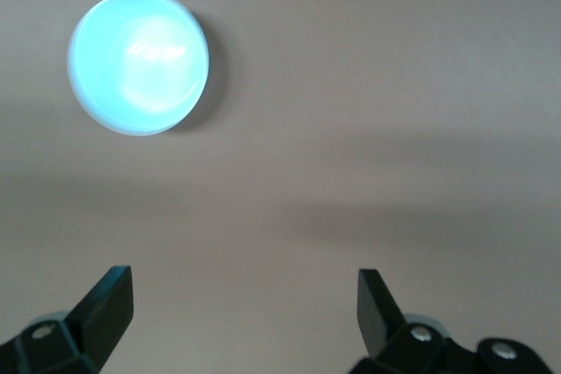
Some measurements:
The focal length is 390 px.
**How much is the width of the blue bowl @ <138, 62>? Roughly is fine.**
about 120 mm

**For this image, determine the depth of the blue bowl @ <138, 62>. Roughly is fine.**
about 365 mm

